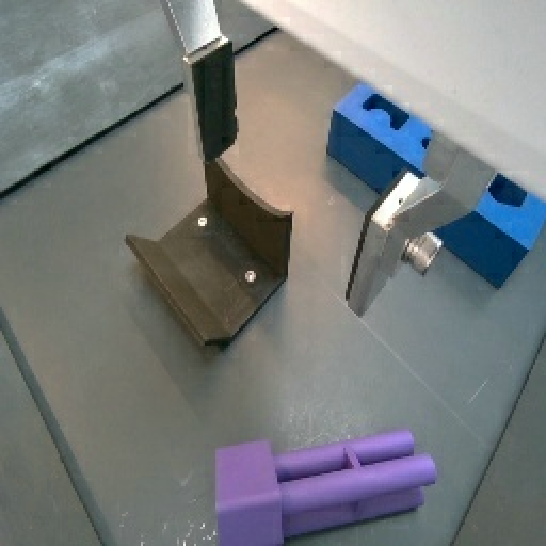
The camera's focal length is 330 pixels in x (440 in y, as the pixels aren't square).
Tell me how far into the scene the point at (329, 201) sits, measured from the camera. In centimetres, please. Roughly 39.4 cm from the viewpoint.
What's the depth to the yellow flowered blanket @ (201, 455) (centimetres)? I don't see any yellow flowered blanket in this image.
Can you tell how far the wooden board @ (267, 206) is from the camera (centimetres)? I don't see a wooden board.
